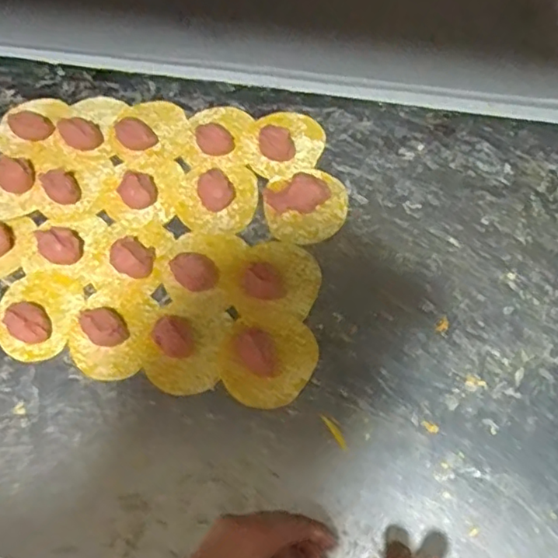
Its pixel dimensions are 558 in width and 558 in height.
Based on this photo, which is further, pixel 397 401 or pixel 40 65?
pixel 40 65

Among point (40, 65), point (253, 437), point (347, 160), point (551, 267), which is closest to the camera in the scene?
point (253, 437)

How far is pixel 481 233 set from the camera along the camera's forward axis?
21.47 inches

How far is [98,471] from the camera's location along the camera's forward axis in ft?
1.560

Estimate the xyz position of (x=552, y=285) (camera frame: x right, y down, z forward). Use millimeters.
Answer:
(239, 6, 521)

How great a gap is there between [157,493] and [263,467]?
0.274ft

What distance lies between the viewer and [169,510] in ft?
1.497

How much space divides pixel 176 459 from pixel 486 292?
0.982 ft

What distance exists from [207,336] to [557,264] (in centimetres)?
31.5

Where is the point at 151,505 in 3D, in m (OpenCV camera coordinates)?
(-0.098, 0.173, 0.456)

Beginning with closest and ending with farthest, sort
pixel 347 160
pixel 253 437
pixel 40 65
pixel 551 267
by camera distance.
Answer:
pixel 253 437 → pixel 551 267 → pixel 347 160 → pixel 40 65

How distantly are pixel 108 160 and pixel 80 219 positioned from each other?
0.232 ft

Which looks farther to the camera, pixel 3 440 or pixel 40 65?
pixel 40 65

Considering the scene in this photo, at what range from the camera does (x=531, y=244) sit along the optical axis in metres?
0.540

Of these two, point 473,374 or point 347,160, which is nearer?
point 473,374

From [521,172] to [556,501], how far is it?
0.296m

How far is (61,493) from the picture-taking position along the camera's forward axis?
0.470 meters

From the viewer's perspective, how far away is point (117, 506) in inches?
17.97

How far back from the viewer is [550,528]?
439 millimetres

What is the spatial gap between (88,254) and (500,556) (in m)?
0.427

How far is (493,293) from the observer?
0.522 metres

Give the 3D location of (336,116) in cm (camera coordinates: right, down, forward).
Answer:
(5.9, -16.5, 60.8)

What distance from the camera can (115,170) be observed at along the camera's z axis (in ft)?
1.955
